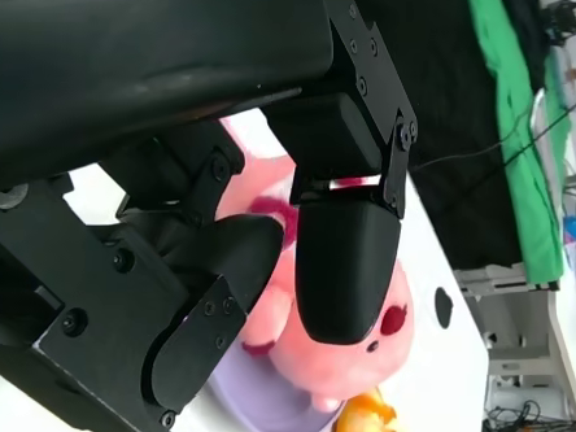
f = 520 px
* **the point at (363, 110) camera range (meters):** 0.122
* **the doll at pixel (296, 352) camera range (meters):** 0.324
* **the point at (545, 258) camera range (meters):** 0.966
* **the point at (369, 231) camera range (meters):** 0.117
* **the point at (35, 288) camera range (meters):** 0.075
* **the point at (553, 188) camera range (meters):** 1.058
